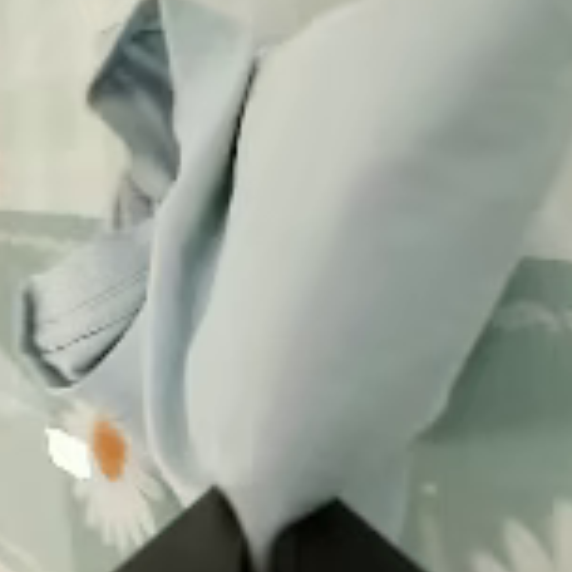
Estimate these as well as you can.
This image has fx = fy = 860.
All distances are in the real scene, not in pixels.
* **dist the point at <494, 400> to the point at <144, 551>:** 16cm.
* **distant one of the point at <144, 551>, the point at <16, 69>:** The point at <16, 69>.
* **the point at <494, 355> z distance from camera:** 27cm.
* **the point at <84, 182> camera range:** 44cm.
